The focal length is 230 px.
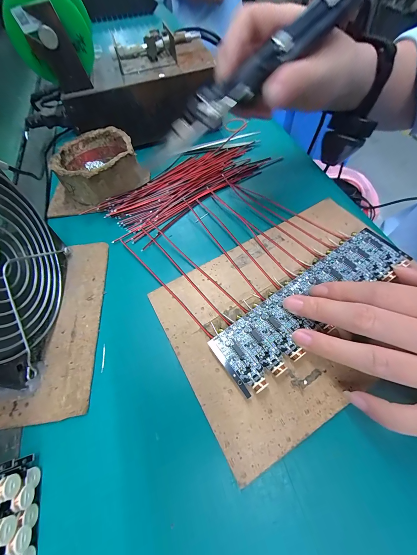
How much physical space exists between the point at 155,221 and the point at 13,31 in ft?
0.66

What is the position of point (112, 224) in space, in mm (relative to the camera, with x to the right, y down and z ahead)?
(-98, -54, 238)

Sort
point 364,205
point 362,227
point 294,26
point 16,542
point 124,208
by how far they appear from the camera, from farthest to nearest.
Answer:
point 364,205, point 124,208, point 362,227, point 294,26, point 16,542

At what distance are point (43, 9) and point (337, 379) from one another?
0.37 metres

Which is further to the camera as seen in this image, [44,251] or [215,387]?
[44,251]

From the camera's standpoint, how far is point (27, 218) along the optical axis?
16.4 centimetres

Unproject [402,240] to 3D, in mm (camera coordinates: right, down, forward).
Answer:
(229, -44, 276)

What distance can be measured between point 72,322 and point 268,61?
0.760 feet

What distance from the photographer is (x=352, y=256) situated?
0.19 m

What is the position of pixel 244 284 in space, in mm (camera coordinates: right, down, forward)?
(29, 6, 188)

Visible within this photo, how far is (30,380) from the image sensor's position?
153mm

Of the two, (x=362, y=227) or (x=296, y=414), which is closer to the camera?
(x=296, y=414)

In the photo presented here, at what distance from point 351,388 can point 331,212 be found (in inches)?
6.04

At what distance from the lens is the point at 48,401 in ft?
0.50

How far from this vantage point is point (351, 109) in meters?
0.23

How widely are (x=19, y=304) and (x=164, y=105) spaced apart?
0.853 ft

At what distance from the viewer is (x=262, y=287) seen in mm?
184

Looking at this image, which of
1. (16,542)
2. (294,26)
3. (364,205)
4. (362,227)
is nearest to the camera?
(16,542)

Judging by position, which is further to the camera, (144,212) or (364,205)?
(364,205)

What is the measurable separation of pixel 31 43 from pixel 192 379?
320 mm

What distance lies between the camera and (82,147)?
0.27m

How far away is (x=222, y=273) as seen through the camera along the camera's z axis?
194 mm

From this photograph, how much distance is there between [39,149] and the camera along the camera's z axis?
0.31m
